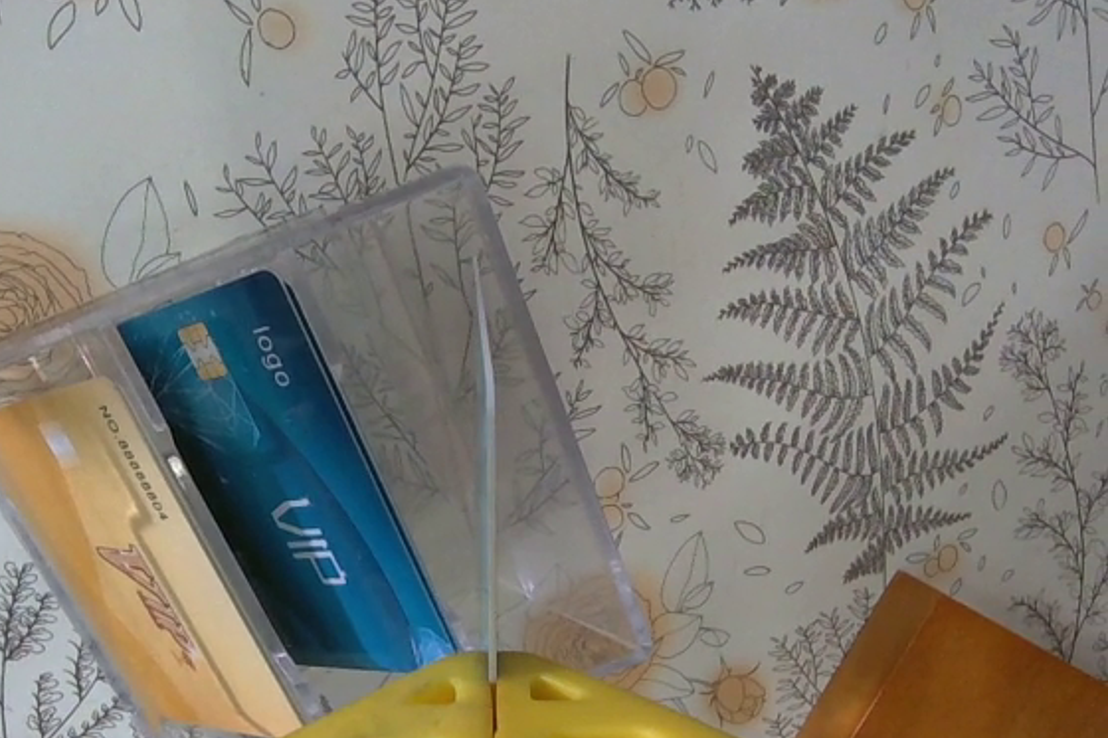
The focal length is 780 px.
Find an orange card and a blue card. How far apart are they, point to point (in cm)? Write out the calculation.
Orange card: pixel (121, 554), depth: about 15.4 cm
Blue card: pixel (289, 475), depth: about 14.5 cm
Gap in the image plane: about 4.0 cm
Depth gap = 15.4 - 14.5 = 0.9 cm
Straight-line distance = sqrt(gap in the image plane^2 + depth gap^2) = sqrt(4.0^2 + 0.9^2) = 4.1 cm
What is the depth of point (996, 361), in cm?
24.0
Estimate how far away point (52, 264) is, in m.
0.172
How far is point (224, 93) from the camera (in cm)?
17.3
